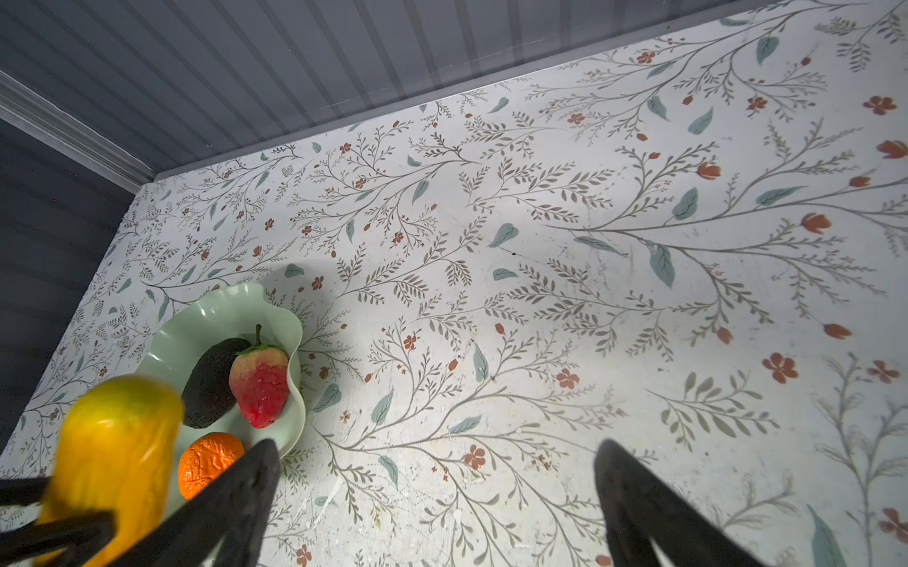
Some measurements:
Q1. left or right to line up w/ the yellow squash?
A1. Left.

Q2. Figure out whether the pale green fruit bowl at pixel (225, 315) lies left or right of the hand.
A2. Left.

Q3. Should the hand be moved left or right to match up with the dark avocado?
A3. Left.

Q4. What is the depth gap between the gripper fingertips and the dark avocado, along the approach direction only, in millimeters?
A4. 165 mm.

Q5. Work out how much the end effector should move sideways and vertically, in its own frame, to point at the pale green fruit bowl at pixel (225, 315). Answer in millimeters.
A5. 221 mm left and 99 mm down.

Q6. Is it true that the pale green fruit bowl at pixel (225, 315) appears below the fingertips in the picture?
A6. No.

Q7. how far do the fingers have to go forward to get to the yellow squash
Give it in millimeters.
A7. 43 mm.

